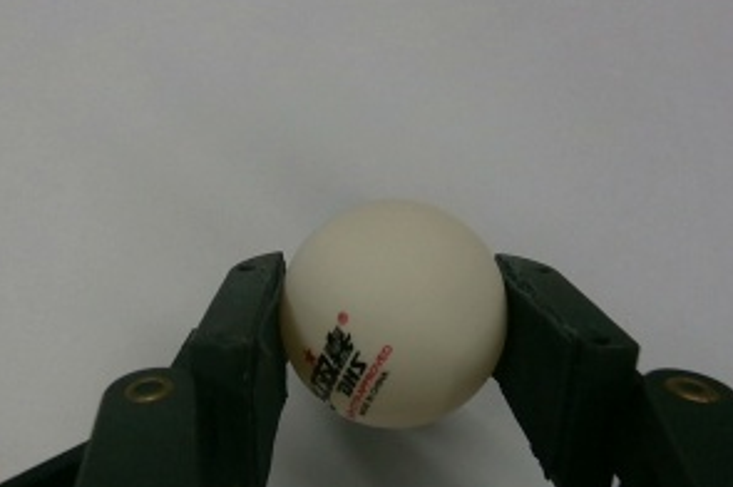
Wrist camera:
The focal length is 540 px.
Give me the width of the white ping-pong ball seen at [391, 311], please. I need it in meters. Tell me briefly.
Edge to edge, the white ping-pong ball seen at [391, 311] spans 0.032 meters.

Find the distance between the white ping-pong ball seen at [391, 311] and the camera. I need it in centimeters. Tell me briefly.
The distance between the lens and the white ping-pong ball seen at [391, 311] is 6.8 centimeters.

